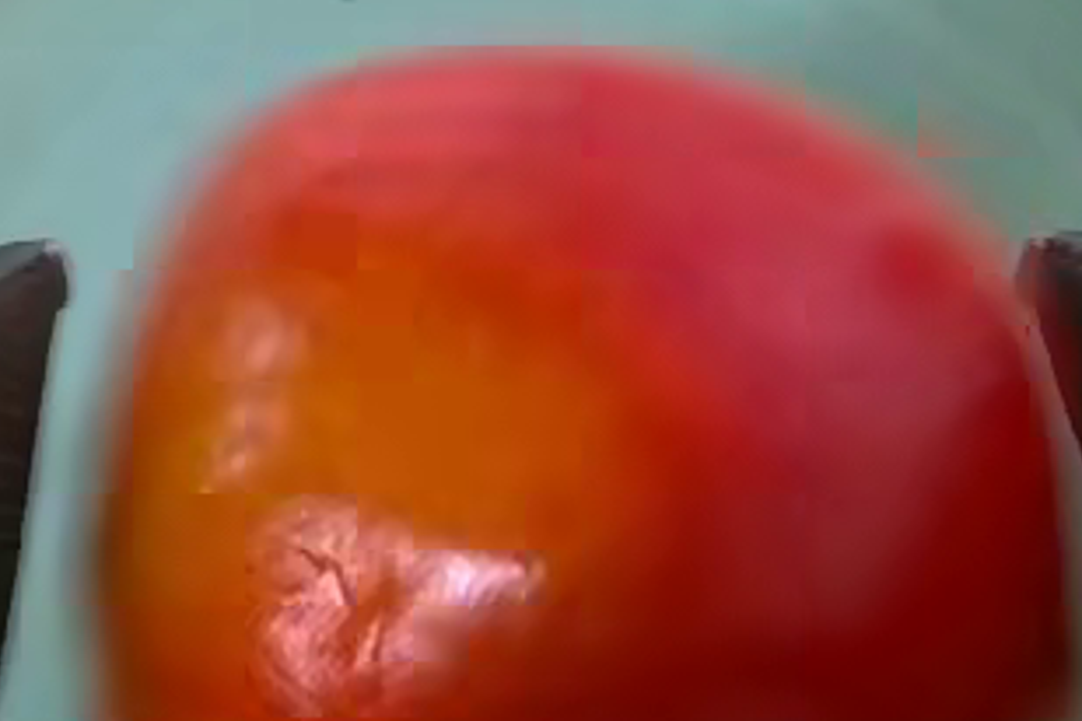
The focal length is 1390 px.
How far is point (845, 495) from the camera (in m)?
0.079
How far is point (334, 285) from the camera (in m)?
0.083
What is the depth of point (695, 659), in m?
0.073
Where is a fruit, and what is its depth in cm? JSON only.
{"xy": [586, 631], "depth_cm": 7.2}
